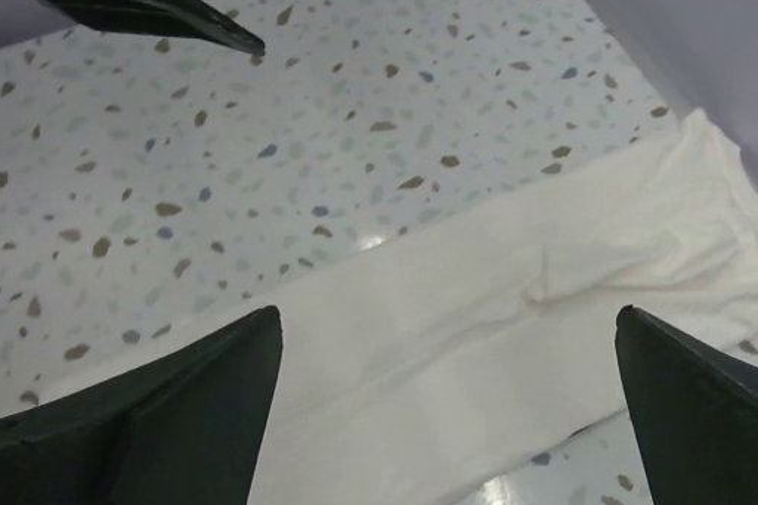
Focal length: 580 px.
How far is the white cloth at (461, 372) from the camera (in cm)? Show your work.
True size: about 21.9 cm
Opposite edges: (399, 240), (507, 468)
Size in pixels = sqrt((507 - 399)^2 + (468 - 240)^2) = 252 px
Distance from the camera = focal length * true size / size in pixels = 580 * 21.9 / 252 = 50.4 cm
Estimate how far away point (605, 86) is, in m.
0.620
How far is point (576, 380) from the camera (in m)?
0.489
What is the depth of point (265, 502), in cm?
44.5
